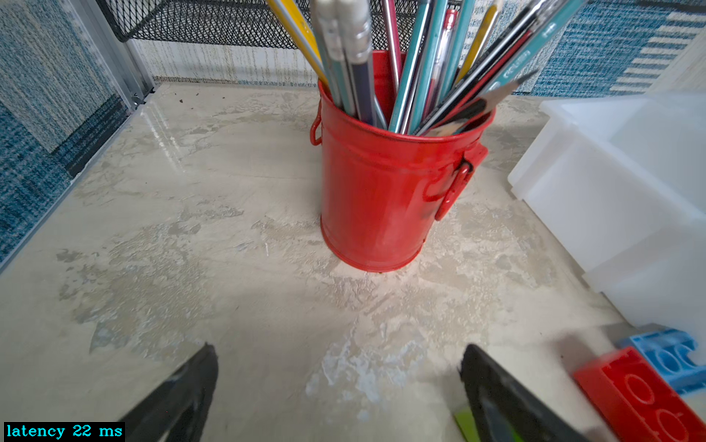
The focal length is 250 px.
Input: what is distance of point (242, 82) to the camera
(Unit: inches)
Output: 15.0
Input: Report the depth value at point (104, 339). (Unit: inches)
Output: 6.1
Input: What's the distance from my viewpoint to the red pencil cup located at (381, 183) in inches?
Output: 5.0
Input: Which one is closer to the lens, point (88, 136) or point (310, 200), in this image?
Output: point (310, 200)
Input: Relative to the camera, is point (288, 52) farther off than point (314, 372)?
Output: yep
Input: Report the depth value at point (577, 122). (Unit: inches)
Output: 7.4
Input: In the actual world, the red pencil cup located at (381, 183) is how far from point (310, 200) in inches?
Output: 4.6
